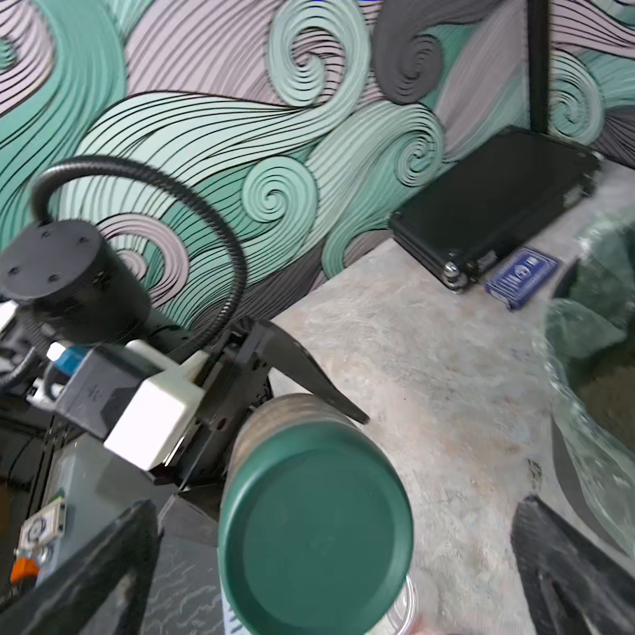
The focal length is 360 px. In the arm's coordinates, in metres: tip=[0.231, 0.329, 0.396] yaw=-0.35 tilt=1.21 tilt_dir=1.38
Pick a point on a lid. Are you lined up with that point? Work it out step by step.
Lid: pixel (316, 528)
Where the gripper would land if lowered straight down: (399, 561)
Gap right in the picture ≈ -0.026 m
Gap up in the picture ≈ 0.009 m
Picture right, in the arm's axes = (cos(yaw), sin(yaw)) = (cos(-0.35), sin(-0.35)) = (0.939, -0.343)
Picture up, in the arm's axes = (-sin(yaw), cos(yaw)) = (0.343, 0.939)
Move = gap right * picture right + gap up * picture up = -0.026 * (0.939, -0.343) + 0.009 * (0.343, 0.939) = (-0.021, 0.017) m
New position = tip + move = (0.231, 0.329) + (-0.021, 0.017) = (0.210, 0.346) m
Length of the move = sqrt((-0.021)^2 + 0.017^2) = 0.027 m
Lined up (within 0.02 m)? 0.027 >= 0.02, so no
